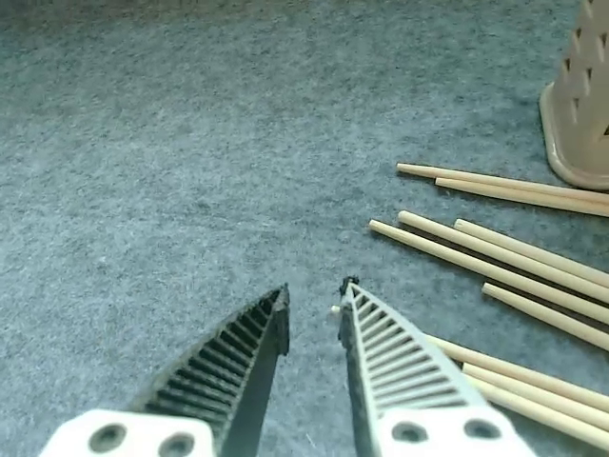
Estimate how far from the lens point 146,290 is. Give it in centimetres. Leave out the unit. 21.5
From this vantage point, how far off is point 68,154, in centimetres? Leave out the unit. 28.5
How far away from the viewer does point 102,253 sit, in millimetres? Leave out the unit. 234
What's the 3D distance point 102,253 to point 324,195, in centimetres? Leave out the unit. 12.4
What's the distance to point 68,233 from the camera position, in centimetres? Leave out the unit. 24.7
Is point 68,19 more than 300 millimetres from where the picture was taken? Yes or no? yes
